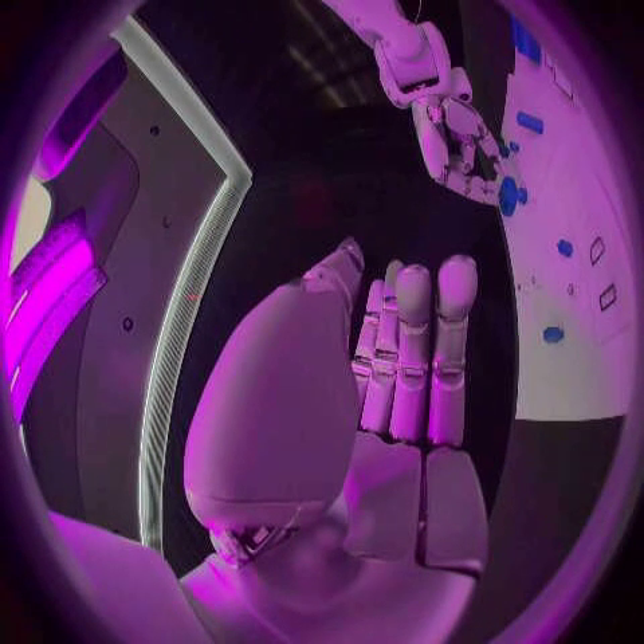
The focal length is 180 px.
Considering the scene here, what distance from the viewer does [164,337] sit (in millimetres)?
1171

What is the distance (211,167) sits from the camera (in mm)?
1365

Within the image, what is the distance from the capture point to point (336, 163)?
1.08m

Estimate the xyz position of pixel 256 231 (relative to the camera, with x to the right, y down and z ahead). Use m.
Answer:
(-0.507, -0.534, 1.245)

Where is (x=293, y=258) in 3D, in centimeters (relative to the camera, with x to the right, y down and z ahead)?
(-17.9, -28.2, 99.7)

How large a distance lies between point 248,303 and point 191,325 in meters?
0.73

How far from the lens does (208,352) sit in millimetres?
1130

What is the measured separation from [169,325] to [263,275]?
3.189 feet

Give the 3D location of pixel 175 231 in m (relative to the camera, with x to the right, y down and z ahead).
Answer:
(-1.298, -0.620, 1.187)

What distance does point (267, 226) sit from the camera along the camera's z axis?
120.5 cm

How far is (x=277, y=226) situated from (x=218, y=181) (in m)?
1.02

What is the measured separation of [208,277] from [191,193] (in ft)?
2.22

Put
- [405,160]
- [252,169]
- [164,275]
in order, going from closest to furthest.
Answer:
[405,160] → [164,275] → [252,169]

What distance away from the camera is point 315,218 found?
1006 millimetres

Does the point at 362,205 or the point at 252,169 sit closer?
the point at 362,205

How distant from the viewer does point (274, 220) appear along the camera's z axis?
3.886 feet

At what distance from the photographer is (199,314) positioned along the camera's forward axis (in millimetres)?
1331

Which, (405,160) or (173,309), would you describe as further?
(173,309)

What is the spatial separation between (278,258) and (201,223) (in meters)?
1.03

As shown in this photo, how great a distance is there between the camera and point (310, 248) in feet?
3.13

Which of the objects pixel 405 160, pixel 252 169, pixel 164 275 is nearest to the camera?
pixel 405 160

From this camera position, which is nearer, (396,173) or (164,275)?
(396,173)

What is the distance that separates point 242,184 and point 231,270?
0.89 m
